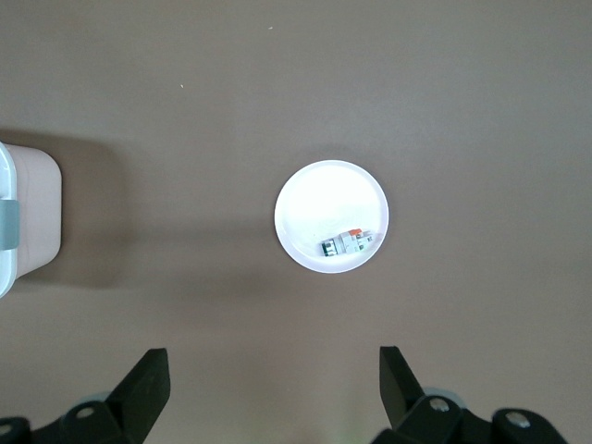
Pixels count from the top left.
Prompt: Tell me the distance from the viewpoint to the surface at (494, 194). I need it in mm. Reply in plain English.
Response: Depth: 585 mm.

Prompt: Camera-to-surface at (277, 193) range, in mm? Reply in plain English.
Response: 593 mm, roughly.

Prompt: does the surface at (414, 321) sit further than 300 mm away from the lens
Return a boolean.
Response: True

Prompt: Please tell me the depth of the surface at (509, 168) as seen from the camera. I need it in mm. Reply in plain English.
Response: Looks like 579 mm.

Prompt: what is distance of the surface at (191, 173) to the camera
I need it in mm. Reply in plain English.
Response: Roughly 592 mm.

